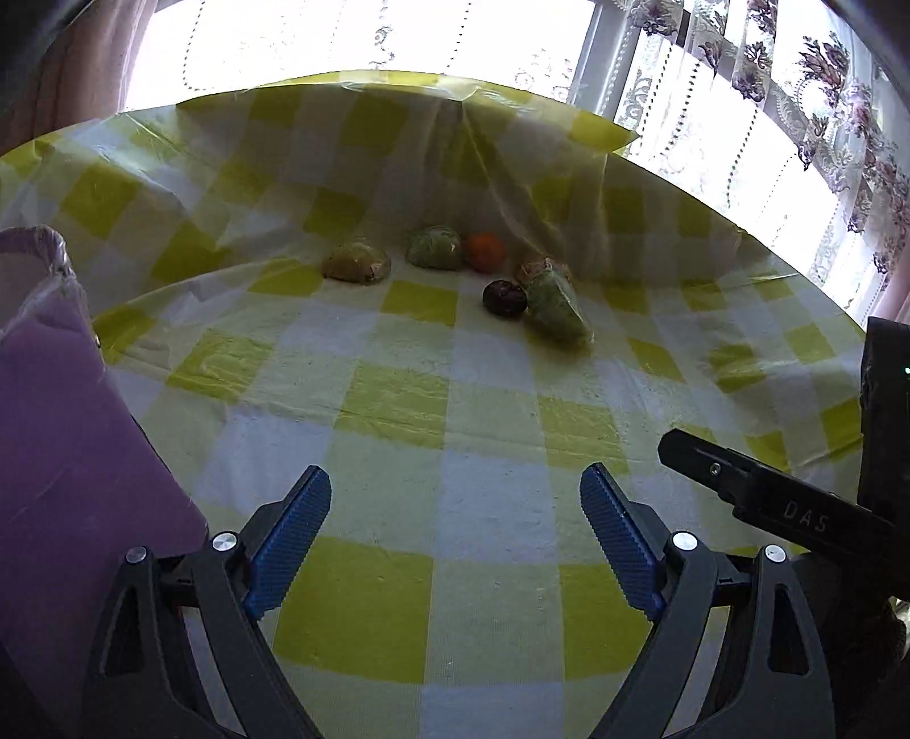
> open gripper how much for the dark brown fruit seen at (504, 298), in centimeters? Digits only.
3.8
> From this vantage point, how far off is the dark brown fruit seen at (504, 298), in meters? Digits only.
0.278
